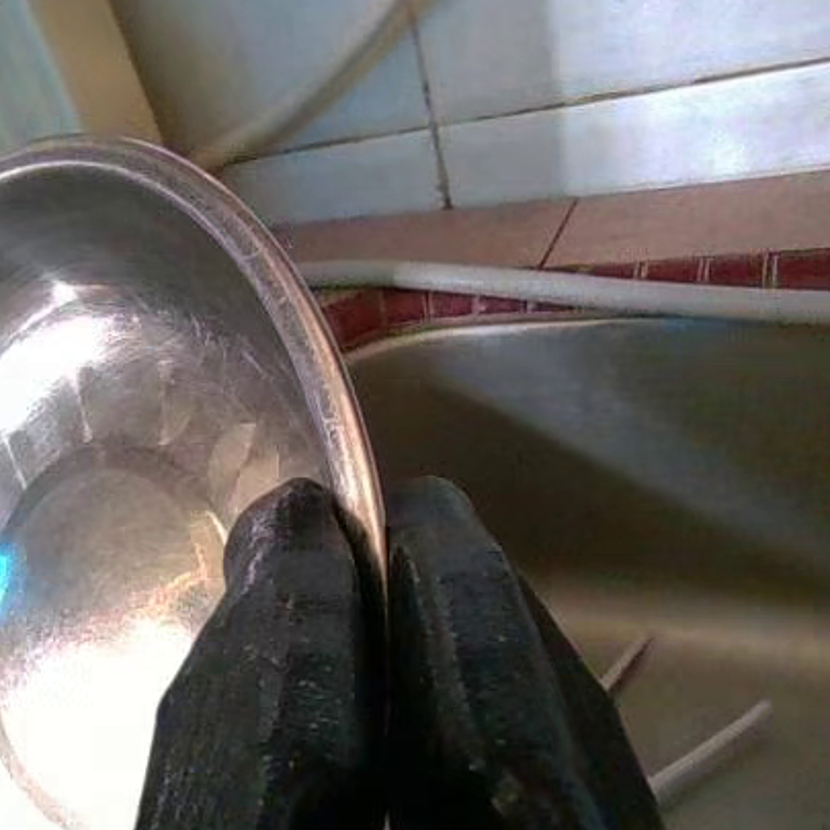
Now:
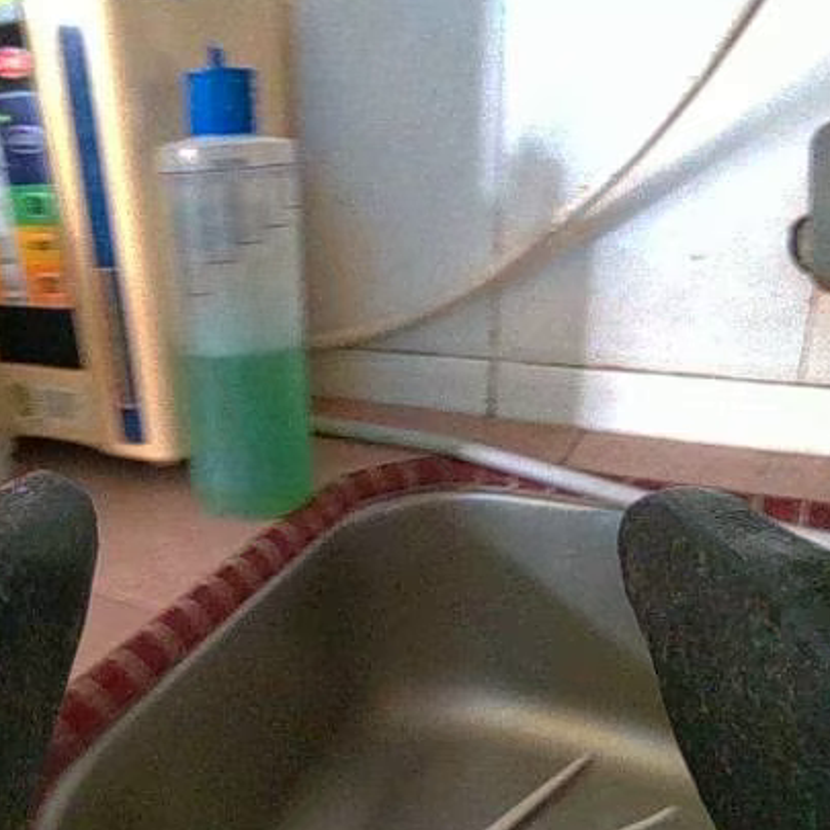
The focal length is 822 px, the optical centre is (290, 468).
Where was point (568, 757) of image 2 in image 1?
[622, 644]
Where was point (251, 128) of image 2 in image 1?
out of view
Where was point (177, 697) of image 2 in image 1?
hidden
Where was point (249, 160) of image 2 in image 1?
out of view
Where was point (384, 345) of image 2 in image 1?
[287, 143]
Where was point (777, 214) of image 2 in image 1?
out of view
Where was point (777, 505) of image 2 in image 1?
out of view
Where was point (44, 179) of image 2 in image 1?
out of view
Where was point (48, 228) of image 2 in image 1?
out of view
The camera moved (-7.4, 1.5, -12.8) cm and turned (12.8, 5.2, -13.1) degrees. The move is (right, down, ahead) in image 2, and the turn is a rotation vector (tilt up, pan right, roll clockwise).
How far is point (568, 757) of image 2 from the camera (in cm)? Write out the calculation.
In image 1: (622, 644)
Lens distortion: small
With the camera's turn undone = (622, 644) rotated by (-12.8, -5.2, 13.1) degrees = (491, 908)
Disparity in y = 908 - 757 = 151 px
Pixels from centre = 908 - 468 = 440 px
Depth = (focal length * move down - pixels from centre * move ahead) / disparity = (822 * 1.5 - 440 * (-12.8)) / 151 = (1233 - (-5632)) / 151 = 6865 / 151 = 45.5 cm
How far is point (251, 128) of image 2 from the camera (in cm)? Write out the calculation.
In image 1: out of view, so can't triangulate
Depth by eye ~ 35.4 cm
